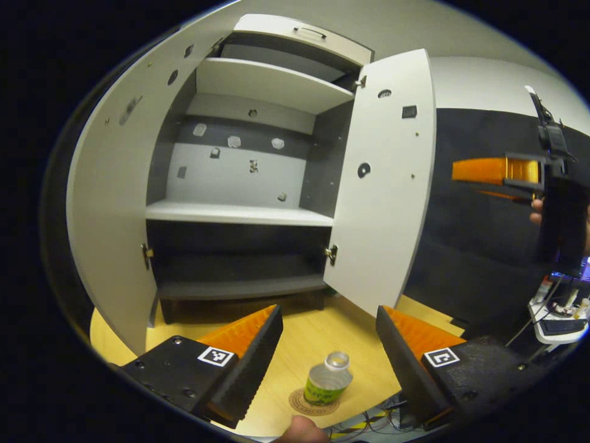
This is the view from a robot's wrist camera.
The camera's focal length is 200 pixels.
the point at (467, 274) camera depth	32.6 inches
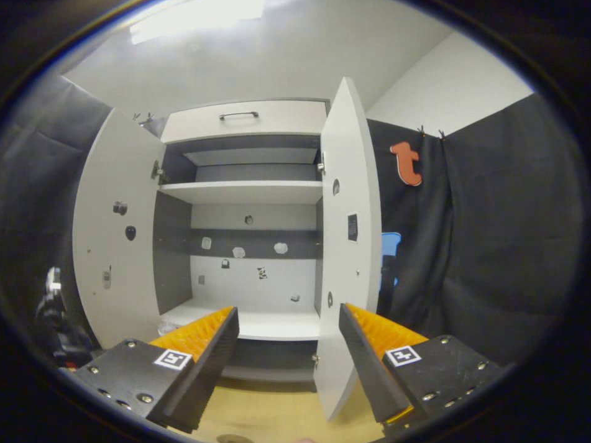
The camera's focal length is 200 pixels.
the point at (161, 287) camera depth	18.7 inches
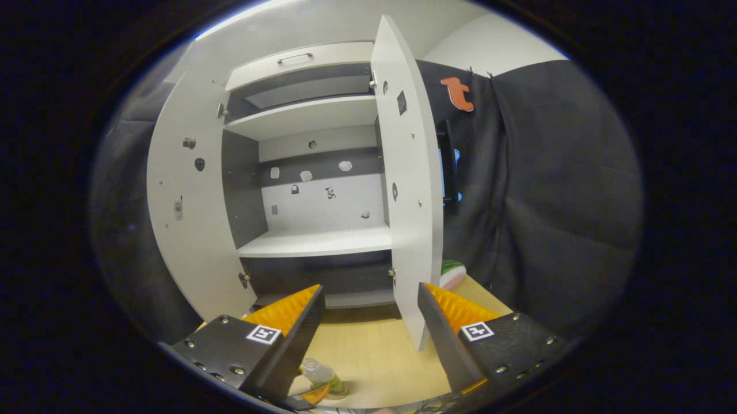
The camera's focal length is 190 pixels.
the point at (236, 110) camera depth	16.4 inches
